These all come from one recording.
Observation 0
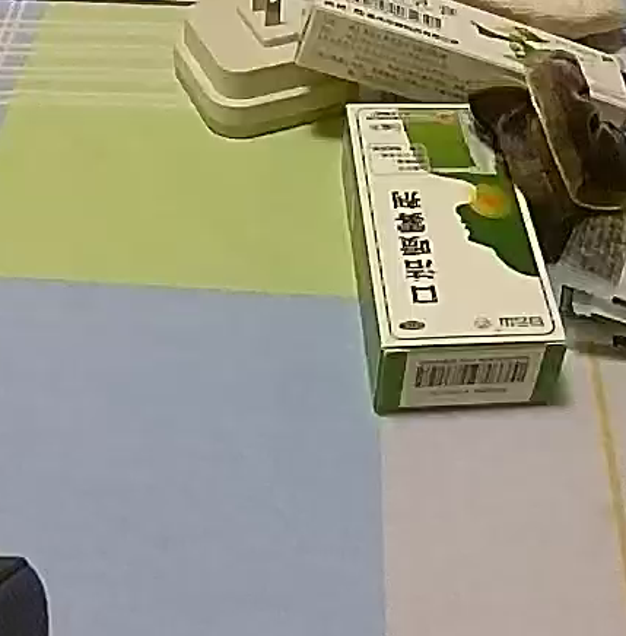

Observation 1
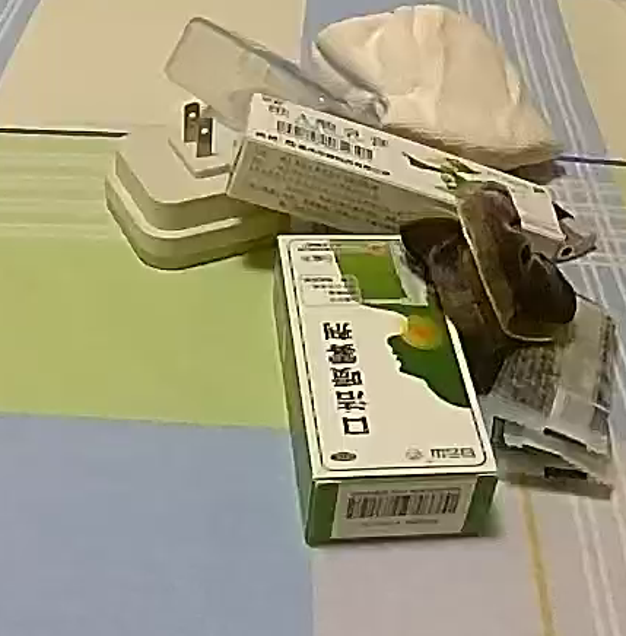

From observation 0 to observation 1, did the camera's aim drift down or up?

Up

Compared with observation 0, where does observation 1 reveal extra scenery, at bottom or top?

Top

